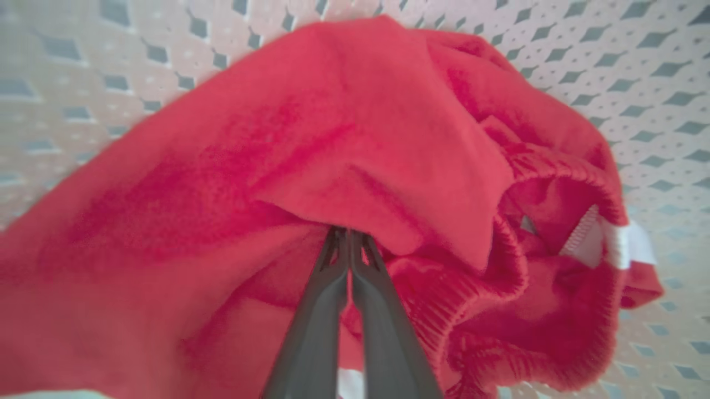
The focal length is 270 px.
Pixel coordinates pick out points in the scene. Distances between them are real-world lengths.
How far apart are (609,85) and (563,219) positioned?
0.191ft

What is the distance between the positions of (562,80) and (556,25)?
0.073 ft

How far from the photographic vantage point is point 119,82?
80mm

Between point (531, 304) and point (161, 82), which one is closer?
point (161, 82)

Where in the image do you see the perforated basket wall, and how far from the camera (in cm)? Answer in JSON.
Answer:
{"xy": [638, 67], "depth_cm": 8.2}

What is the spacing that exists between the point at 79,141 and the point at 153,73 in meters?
0.04

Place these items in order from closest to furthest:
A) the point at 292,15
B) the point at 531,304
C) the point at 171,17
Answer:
the point at 171,17, the point at 292,15, the point at 531,304

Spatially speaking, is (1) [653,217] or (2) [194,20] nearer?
(2) [194,20]

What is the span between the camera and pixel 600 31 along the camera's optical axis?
8.3 cm

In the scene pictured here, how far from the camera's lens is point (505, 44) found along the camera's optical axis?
0.11m

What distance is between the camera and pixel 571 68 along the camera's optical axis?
0.10 m

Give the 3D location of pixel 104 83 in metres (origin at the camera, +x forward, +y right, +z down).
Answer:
(0.077, -0.076, -0.032)

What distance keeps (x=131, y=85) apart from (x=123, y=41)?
0.02 meters

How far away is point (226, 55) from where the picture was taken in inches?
3.70

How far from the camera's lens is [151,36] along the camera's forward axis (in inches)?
2.92

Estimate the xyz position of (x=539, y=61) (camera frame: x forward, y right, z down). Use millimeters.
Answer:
(104, 74, -51)

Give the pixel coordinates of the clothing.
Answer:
(332, 139)

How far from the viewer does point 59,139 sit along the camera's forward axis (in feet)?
0.27

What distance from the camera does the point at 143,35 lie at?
0.07m
